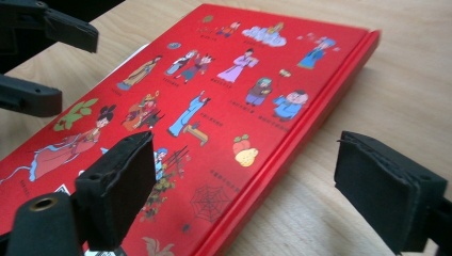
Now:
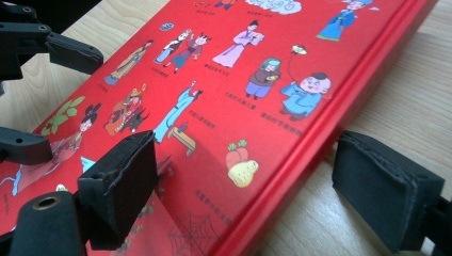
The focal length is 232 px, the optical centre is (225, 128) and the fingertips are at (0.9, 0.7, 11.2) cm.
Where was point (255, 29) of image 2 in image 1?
[251, 55]
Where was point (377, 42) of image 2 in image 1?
[338, 72]
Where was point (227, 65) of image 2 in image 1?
[230, 80]
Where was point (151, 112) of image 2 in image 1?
[166, 113]
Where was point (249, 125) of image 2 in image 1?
[249, 124]
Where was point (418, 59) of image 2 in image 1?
[365, 86]
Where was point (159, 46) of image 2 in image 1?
[168, 61]
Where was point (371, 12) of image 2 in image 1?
[334, 51]
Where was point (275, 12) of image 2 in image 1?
[266, 43]
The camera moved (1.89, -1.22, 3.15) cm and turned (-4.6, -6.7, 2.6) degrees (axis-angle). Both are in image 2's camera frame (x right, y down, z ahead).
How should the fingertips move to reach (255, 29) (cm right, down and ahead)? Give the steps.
Match in image 1: (251, 55)
Lens distortion: small
With the camera's turn undone = (251, 55) rotated by (4.6, 6.7, -2.6) degrees = (276, 30)
Shift in x = 276 - 255 = 21 px
Pixels from centre = 276 - 225 = 51 px
Depth = (focal length * move right - pixels from centre * move ahead) / shift = (232 * 1.89 - 51 * 3.15) / 21 = (438.48 - 160.65) / 21 = 277.83 / 21 = 13.2 cm
Right of the camera = (x - centre x) * depth / focal length = (255 - 225) * 13.2 / 232 = 1.7 cm
Down from the camera = (y - centre y) * depth / focal length = (29 - 128) * 13.2 / 232 = -5.6 cm
From the fingertips = (right, down, depth) - fingertips = (1.7, -5.6, 13.2) - (0.9, 0.7, 11.2) = (0.8, -6.3, 2.0) cm
Would closing now pinch that exact spot? no
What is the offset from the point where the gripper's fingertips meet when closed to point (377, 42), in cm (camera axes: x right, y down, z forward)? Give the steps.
Match in image 1: (338, 72)
Lens distortion: small
With the camera's turn undone = (338, 72) rotated by (4.6, 6.7, -2.6) degrees = (374, 41)
Shift in x = 374 - 377 = -3 px, too small to triangulate
Estimated depth: about 9.7 cm
Right of the camera = (x - centre x) * depth / focal length = (377 - 225) * 9.7 / 232 = 6.4 cm
Down from the camera = (y - centre y) * depth / focal length = (42 - 128) * 9.7 / 232 = -3.6 cm
From the fingertips = (right, down, depth) - fingertips = (6.4, -3.6, 9.7) - (0.9, 0.7, 11.2) = (5.5, -4.3, -1.5) cm
Would closing now pinch that exact spot? no
